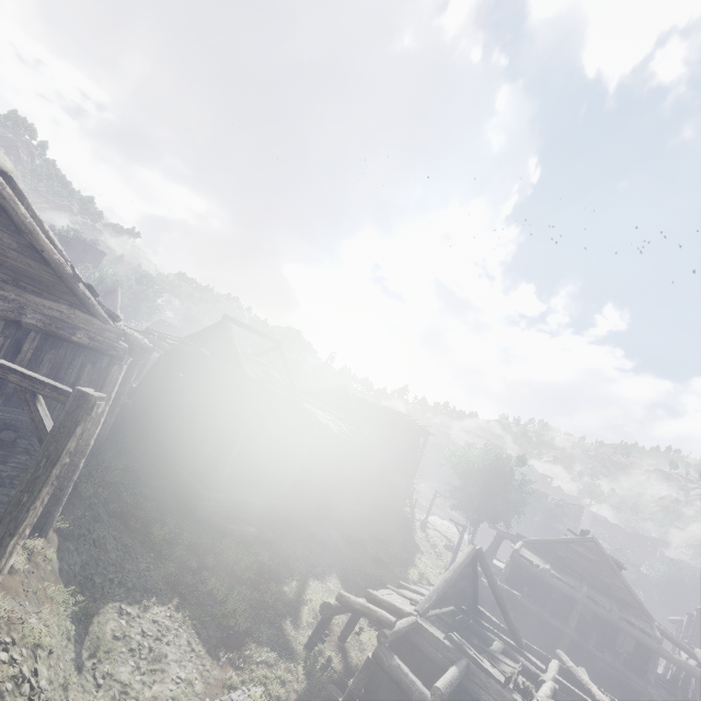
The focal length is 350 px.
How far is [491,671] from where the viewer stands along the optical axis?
12.0 metres

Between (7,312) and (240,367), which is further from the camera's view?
(240,367)

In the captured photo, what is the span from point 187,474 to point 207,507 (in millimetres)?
2354

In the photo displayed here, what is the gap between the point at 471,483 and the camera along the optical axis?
131 feet

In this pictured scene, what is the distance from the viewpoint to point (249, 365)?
21469 mm

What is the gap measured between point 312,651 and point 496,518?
28722 mm

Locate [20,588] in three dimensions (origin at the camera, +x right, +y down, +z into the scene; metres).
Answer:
(-7.47, 5.39, 7.93)

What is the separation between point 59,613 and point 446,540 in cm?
4255

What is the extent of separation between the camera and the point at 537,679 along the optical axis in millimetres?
14609

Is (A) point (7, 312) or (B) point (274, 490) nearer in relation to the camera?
(A) point (7, 312)

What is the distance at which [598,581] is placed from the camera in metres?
25.6

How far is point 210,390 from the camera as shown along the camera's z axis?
20875 millimetres

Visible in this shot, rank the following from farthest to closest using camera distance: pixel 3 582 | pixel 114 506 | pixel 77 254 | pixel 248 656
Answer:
1. pixel 77 254
2. pixel 114 506
3. pixel 248 656
4. pixel 3 582

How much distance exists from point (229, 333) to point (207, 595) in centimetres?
1406

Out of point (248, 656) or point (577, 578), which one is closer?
point (248, 656)

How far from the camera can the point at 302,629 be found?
14.5 m

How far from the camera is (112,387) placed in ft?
34.0

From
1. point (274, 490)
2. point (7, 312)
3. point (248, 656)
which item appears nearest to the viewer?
point (7, 312)

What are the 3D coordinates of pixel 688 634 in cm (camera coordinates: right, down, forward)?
(2903, 2442, 3011)

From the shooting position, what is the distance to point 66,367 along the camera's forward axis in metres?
9.55

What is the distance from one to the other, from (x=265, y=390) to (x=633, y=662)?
2981cm

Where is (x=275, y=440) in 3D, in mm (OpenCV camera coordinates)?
(-4900, 5901, 22891)

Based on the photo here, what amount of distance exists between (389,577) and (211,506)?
42.1ft
